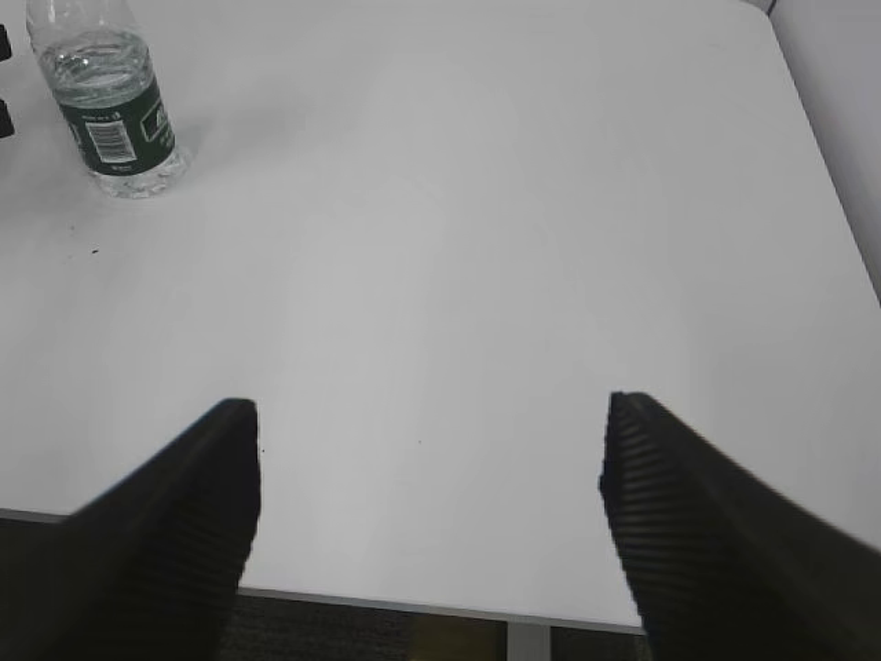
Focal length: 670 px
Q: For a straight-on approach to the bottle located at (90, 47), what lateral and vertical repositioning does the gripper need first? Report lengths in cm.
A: left: 18.3 and up: 4.8
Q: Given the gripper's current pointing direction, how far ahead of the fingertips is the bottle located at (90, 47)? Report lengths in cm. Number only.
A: 30.2
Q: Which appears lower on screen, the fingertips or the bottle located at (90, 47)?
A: the fingertips
